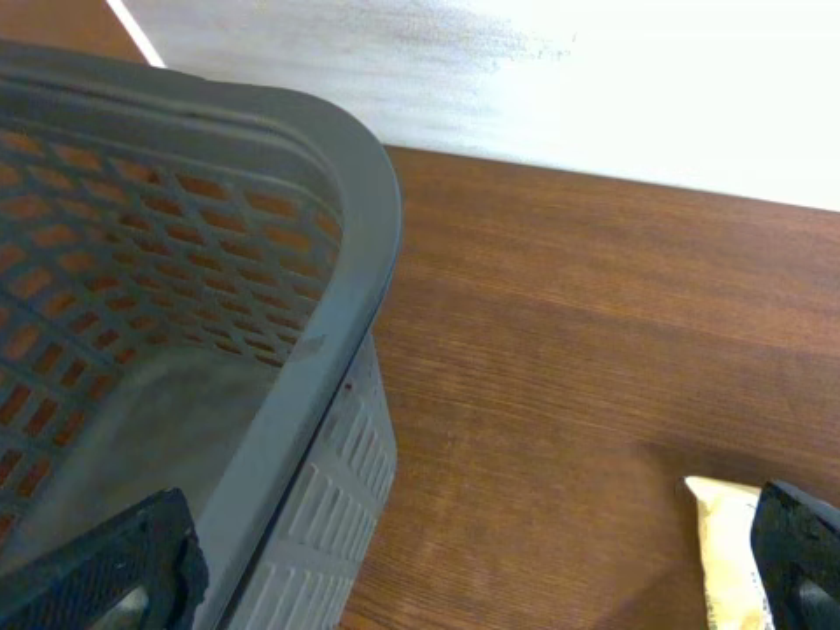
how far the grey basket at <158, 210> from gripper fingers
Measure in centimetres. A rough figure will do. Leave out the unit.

27

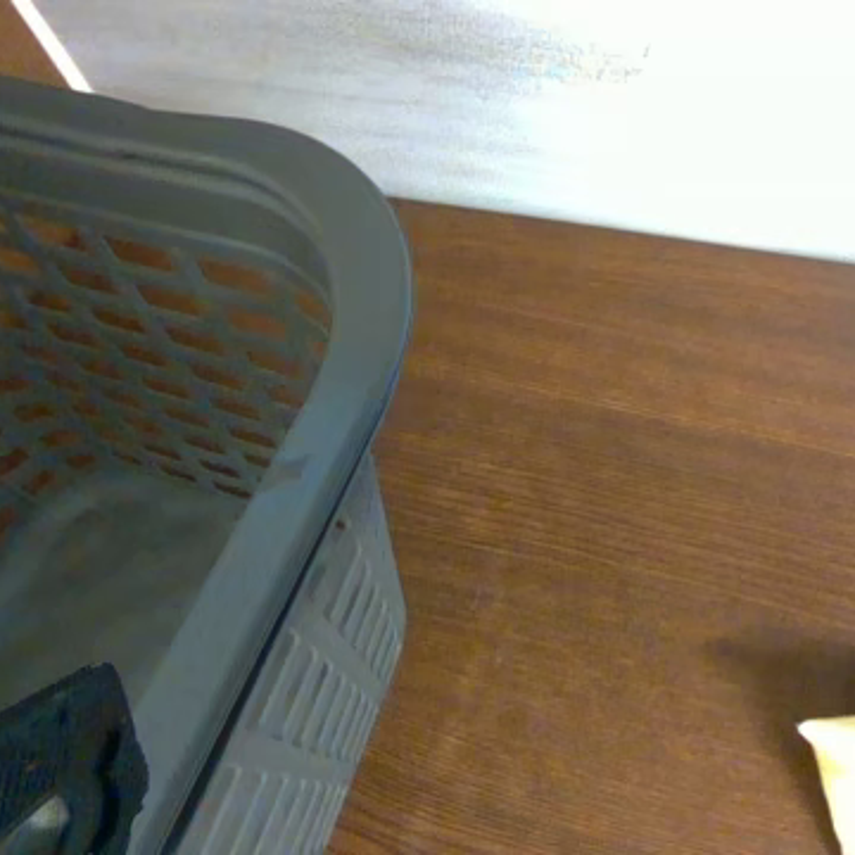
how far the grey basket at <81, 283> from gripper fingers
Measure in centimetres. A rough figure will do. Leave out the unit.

28

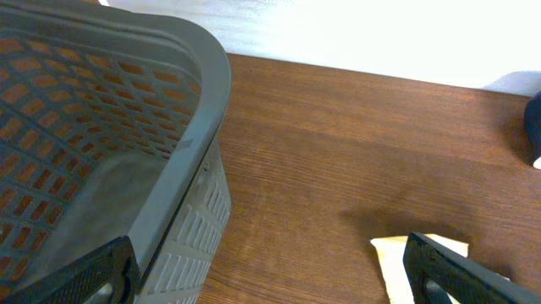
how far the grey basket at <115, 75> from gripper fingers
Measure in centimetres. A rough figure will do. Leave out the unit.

26

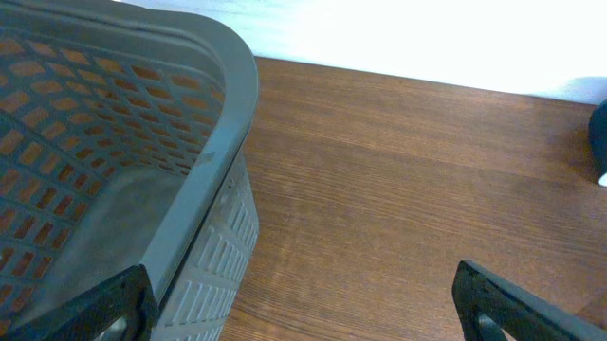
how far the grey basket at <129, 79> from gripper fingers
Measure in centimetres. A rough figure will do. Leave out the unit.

25

